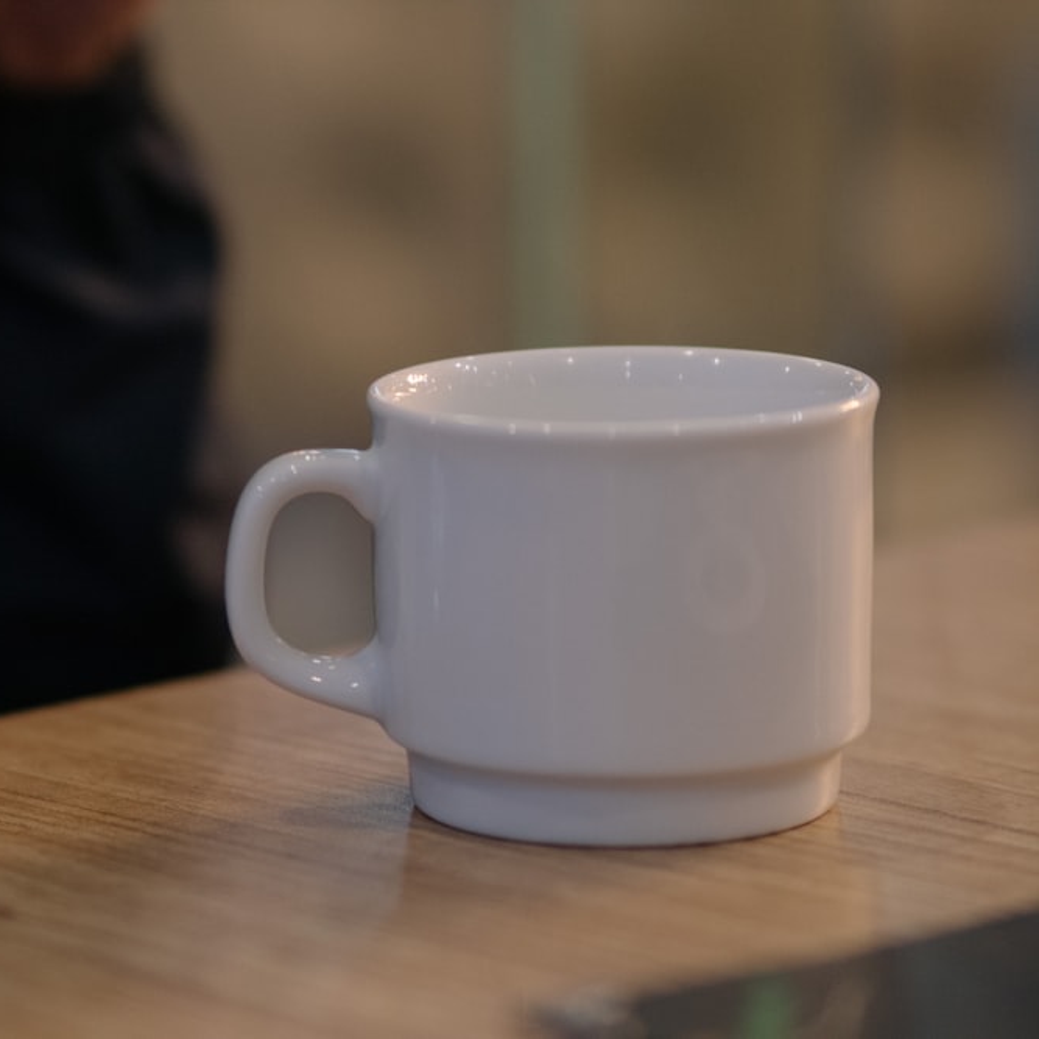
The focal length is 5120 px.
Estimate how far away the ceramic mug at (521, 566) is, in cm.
78.7
